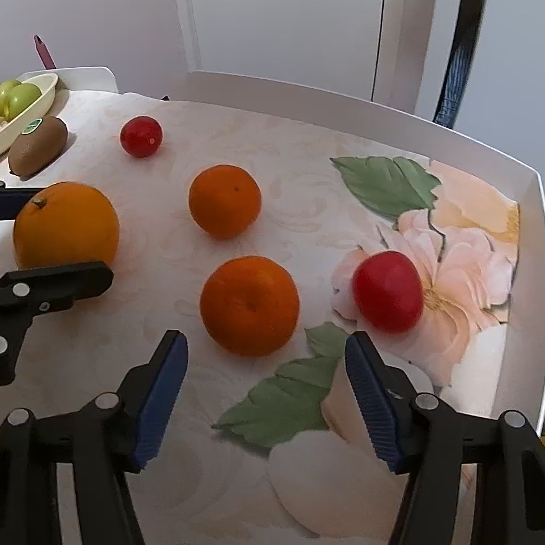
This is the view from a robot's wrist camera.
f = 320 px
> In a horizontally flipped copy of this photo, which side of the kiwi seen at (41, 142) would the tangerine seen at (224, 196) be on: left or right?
left
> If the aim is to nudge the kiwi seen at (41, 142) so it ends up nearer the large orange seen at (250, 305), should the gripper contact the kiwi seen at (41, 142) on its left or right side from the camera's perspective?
left
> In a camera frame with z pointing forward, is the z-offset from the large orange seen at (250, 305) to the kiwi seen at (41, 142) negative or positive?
positive
